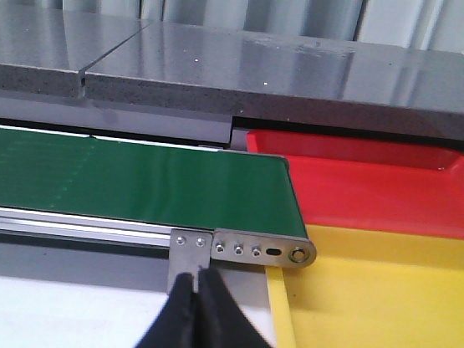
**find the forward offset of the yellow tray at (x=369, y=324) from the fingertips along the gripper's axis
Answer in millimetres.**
To be level with the yellow tray at (x=369, y=324), the gripper must still advance 184 mm.

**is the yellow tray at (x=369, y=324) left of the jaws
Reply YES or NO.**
NO

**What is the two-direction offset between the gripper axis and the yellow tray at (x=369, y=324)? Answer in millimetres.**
In the tool frame, pointing the fingers straight at the yellow tray at (x=369, y=324) calls for a shift of 140 mm right and 151 mm down.

